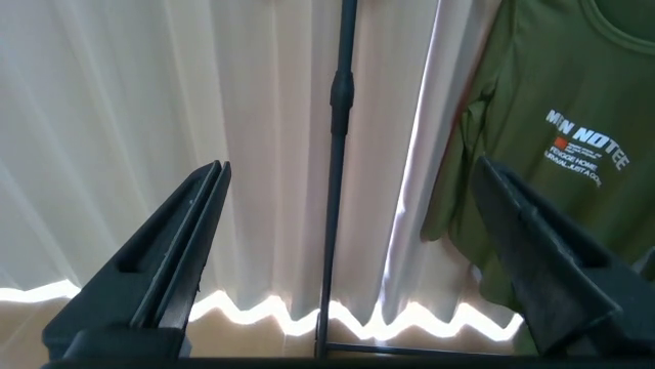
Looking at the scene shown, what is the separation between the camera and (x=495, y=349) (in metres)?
0.940

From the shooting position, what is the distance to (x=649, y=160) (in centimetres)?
40.3

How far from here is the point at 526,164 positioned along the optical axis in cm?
55.0
